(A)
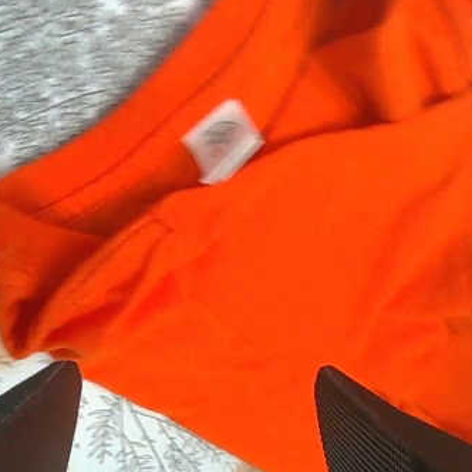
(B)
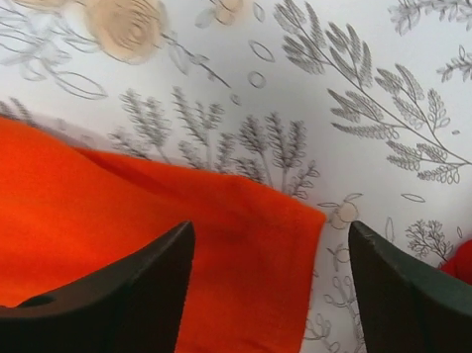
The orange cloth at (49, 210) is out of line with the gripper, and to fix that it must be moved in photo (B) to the right.
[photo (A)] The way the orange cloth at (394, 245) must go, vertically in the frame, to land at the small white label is up.
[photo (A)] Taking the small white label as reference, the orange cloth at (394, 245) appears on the right side in the photo.
